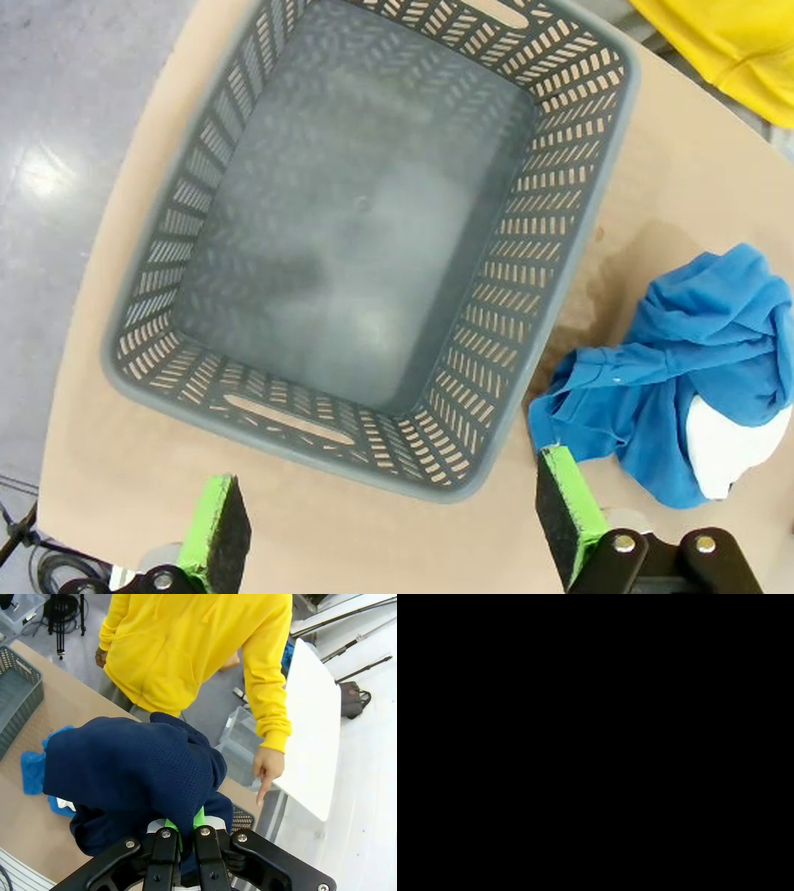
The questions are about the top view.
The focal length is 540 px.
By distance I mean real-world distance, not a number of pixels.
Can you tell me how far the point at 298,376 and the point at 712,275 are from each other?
31.5 centimetres

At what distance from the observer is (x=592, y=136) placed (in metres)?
0.316

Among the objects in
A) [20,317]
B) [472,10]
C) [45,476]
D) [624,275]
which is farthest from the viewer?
[20,317]

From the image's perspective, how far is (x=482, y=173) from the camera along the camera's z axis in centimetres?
40.5

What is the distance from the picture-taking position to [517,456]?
0.441 metres

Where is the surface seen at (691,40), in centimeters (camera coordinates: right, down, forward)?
(35.2, -31.0, 53.2)

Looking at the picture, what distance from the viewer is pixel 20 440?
114.1cm

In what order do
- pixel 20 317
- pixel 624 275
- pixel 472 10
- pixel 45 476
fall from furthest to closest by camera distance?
pixel 20 317 > pixel 624 275 > pixel 45 476 > pixel 472 10

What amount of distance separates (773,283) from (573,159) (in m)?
0.174

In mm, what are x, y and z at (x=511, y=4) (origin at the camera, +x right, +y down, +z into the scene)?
(71, -184, 299)

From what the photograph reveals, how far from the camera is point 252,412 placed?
30.6cm

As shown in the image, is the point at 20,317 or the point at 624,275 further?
the point at 20,317

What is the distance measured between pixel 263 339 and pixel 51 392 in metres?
1.107

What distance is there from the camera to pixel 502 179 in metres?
0.408

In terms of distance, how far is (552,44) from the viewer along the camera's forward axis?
12.86 inches

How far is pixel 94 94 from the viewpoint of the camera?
1.104 meters

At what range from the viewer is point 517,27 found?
32.5cm

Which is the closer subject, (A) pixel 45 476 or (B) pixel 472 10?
(B) pixel 472 10

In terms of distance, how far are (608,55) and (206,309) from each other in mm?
325

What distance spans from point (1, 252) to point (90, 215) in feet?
0.882

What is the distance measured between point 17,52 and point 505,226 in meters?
1.364

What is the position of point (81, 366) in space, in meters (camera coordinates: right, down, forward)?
(-0.240, 0.051, 0.362)
